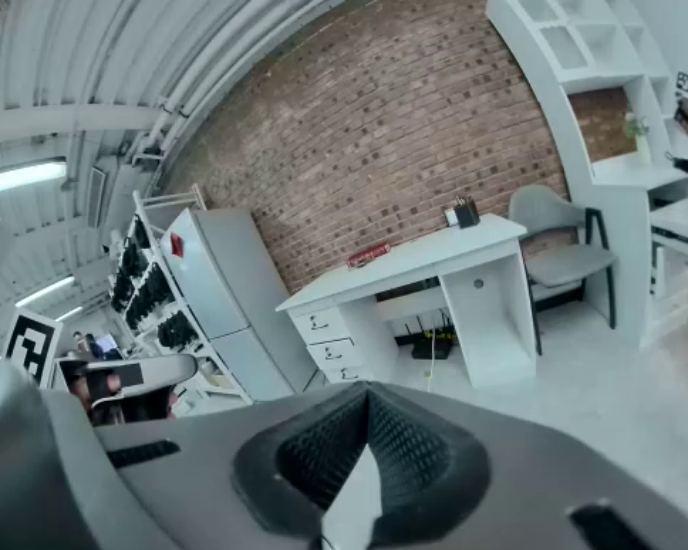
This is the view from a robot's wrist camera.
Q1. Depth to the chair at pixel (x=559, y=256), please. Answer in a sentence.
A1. From the lens, the chair at pixel (x=559, y=256) is about 0.779 meters away.

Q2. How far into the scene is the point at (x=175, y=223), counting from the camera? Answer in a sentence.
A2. The camera is separated from the point at (x=175, y=223) by 1.211 meters.

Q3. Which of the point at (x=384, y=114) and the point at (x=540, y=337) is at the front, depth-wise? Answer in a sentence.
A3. Of the point at (x=384, y=114) and the point at (x=540, y=337), the camera is closer to the point at (x=540, y=337).

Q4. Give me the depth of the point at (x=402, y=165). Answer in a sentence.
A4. The point at (x=402, y=165) appears at a camera distance of 1.174 meters.

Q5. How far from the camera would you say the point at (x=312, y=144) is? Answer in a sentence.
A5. The z-distance from the camera to the point at (x=312, y=144) is 1.333 meters.

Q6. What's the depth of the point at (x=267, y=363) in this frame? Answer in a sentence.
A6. The estimated depth of the point at (x=267, y=363) from the camera is 1.355 meters.

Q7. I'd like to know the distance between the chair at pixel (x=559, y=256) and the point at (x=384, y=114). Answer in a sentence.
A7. In the real scene, the chair at pixel (x=559, y=256) and the point at (x=384, y=114) are separated by 1.264 meters, point to point.

